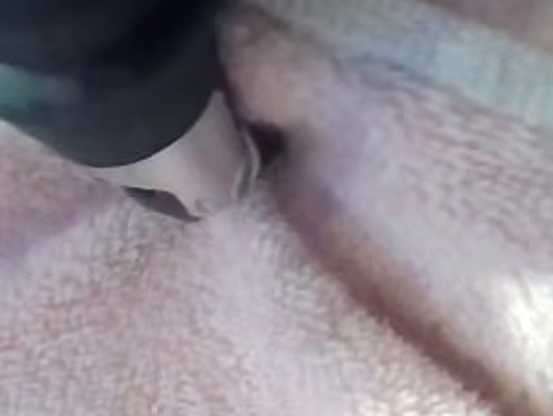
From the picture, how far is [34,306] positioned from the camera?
100 mm

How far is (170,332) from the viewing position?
10.1cm

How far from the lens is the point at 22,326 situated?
0.100 m

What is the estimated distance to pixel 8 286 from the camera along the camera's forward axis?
3.92 inches

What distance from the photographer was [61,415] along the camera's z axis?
3.94 inches

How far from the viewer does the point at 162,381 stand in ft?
0.332

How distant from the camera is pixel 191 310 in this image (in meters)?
0.101

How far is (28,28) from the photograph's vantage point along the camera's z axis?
58 millimetres
